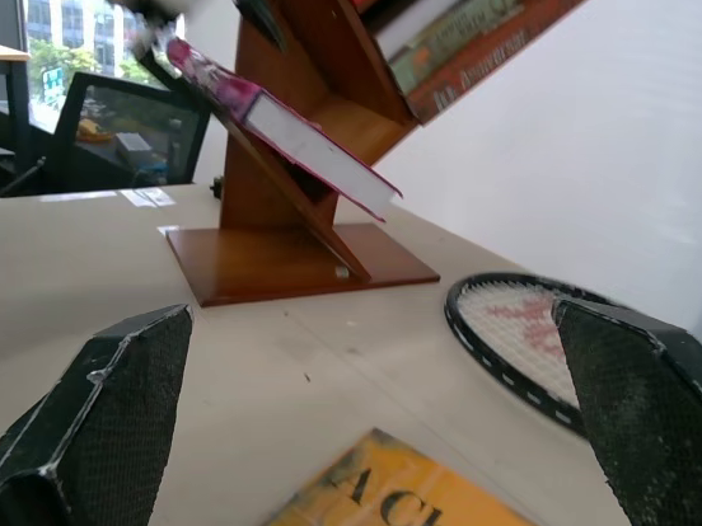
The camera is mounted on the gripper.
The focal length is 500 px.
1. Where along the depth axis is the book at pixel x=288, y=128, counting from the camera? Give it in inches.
That's 14.2 inches.
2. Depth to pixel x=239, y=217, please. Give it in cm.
Pixel x=239, y=217 sits about 61.5 centimetres away.
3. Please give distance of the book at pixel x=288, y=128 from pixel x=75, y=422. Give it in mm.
They're about 323 millimetres apart.
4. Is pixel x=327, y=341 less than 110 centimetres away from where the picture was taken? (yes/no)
Yes.
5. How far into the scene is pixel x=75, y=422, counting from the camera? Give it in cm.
It's 5.9 centimetres away.
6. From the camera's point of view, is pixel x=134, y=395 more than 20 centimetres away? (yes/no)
No.
